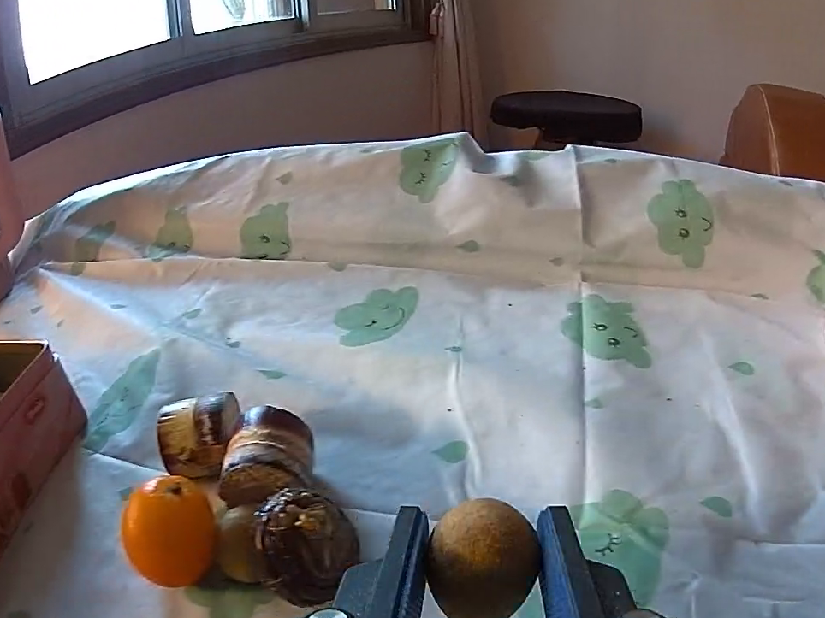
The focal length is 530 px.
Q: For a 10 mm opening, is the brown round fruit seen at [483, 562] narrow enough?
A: no
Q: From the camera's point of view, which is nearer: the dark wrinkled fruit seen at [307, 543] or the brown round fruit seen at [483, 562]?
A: brown round fruit
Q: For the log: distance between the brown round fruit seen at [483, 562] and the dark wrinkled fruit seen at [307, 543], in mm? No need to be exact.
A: 62
